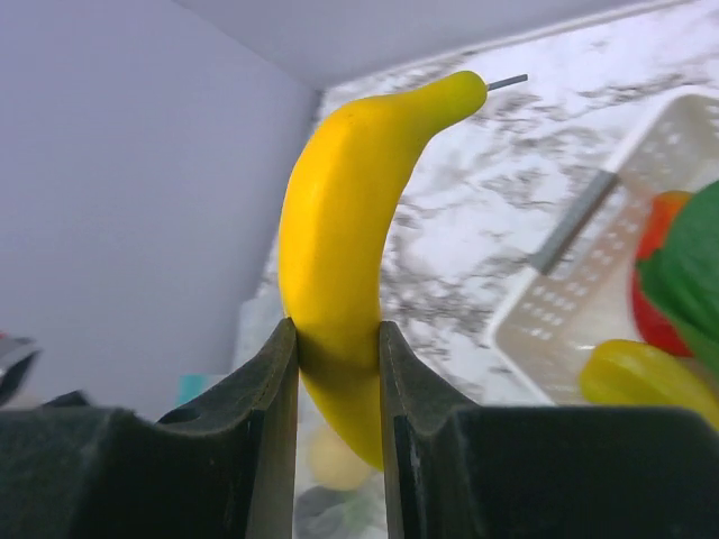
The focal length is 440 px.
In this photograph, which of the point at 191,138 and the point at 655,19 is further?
the point at 191,138

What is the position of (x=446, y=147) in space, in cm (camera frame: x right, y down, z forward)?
(10.0, -14.8, 52.4)

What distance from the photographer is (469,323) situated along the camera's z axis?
43.7 centimetres

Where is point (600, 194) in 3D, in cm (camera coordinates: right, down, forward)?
(15.7, -5.1, 28.9)

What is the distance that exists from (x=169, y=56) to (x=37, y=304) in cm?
42.1

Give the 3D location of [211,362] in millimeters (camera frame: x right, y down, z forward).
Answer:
(-276, 165, 806)

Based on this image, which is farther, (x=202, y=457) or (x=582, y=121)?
(x=582, y=121)

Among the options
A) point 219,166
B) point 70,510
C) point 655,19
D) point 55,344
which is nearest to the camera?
point 70,510

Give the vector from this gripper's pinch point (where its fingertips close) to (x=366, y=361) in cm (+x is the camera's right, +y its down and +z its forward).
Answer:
(0.7, 0.8, -1.2)

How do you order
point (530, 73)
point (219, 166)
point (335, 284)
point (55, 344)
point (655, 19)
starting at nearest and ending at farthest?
point (335, 284) → point (655, 19) → point (530, 73) → point (55, 344) → point (219, 166)

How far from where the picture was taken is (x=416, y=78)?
0.602 meters

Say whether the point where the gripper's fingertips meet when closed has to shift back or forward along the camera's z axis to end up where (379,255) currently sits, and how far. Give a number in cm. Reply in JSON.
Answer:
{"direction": "back", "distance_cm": 1.9}

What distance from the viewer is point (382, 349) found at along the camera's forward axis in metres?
0.115

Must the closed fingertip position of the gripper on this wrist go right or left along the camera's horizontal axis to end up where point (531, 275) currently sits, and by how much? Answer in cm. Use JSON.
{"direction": "right", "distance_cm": 12.5}

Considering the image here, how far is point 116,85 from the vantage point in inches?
25.35

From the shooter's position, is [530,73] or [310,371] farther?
[530,73]

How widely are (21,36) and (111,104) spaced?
4.80 inches

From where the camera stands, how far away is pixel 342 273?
4.95 inches

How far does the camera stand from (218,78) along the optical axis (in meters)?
0.728

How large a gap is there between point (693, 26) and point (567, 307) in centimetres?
24.9

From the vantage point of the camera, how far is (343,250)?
0.124 metres

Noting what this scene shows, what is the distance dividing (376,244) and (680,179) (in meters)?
0.306

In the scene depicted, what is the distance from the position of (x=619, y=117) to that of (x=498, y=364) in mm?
241

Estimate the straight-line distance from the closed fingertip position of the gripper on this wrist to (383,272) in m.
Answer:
0.401

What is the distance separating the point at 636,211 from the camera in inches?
12.46

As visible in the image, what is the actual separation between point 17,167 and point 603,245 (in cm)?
71.3

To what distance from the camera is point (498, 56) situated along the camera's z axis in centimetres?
50.1
